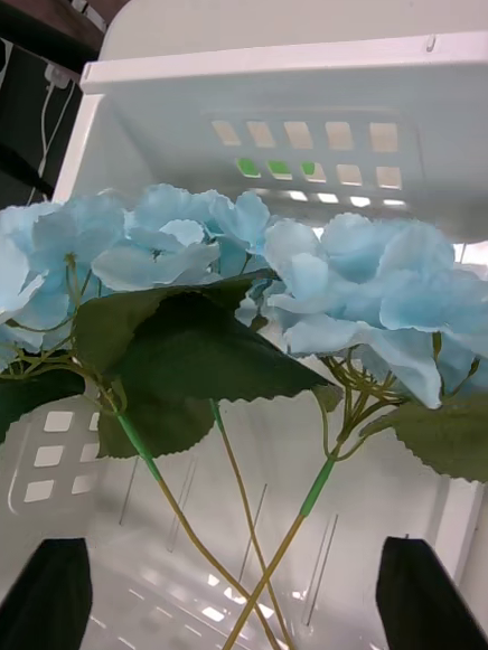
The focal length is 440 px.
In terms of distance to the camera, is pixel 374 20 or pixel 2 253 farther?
pixel 374 20

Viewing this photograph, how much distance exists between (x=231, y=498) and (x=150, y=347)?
16.2 cm

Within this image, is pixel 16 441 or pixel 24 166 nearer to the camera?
pixel 16 441

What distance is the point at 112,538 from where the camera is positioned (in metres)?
0.337

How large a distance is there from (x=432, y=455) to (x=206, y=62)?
0.247m

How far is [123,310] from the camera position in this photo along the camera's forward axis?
0.621ft

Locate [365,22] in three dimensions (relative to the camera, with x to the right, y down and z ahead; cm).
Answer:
(9.3, -23.3, 34.0)

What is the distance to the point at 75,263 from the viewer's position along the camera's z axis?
0.686ft

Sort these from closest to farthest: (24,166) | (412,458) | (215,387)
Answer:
1. (215,387)
2. (412,458)
3. (24,166)

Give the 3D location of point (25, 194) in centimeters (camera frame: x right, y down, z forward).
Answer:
(-89.5, -53.6, 177.8)

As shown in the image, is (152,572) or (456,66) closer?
(456,66)

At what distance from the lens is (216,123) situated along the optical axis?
0.277 m

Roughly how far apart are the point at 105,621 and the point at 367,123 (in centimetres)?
34.3

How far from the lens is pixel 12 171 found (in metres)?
0.997

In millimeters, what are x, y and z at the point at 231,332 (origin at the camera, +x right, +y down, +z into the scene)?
(-6, 3, 189)

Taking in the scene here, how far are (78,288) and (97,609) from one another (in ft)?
0.734

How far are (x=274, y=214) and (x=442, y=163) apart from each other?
123 mm

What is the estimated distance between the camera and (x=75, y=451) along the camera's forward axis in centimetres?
32.0

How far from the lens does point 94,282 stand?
21.5 centimetres

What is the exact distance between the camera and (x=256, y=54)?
0.743 feet

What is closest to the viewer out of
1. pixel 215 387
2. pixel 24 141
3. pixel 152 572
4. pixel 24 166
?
pixel 215 387

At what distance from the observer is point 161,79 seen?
0.828 feet

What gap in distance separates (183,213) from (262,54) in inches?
3.55
